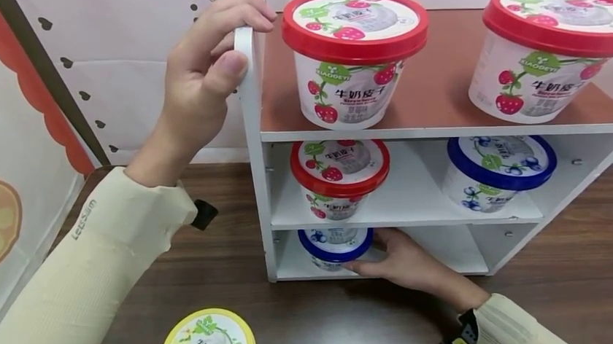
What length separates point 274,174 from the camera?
0.43 metres

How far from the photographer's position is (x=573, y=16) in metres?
0.24

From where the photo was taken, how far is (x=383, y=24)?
22.4 cm

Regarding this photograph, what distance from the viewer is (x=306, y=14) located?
0.23 meters

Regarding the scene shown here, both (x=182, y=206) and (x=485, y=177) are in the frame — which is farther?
(x=485, y=177)

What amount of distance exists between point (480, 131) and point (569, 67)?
0.241 feet

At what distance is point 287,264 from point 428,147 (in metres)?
0.26

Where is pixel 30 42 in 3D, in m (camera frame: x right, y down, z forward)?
(-0.380, -0.199, 0.465)

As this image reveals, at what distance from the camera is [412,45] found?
223 mm

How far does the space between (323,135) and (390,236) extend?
0.24m

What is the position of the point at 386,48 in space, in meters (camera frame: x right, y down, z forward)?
(0.049, -0.085, 0.216)

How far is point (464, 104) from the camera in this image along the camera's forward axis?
0.30 meters

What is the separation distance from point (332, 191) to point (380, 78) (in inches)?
5.96

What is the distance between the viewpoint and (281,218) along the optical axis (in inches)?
15.33

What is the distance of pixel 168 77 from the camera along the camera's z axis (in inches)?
10.19

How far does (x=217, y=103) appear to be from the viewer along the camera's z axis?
23.9 cm

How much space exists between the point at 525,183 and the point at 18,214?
0.63 meters

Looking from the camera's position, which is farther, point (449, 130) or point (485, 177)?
point (485, 177)

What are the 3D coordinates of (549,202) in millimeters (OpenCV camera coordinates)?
(260, 36, 392)

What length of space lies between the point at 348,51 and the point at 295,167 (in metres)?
0.16
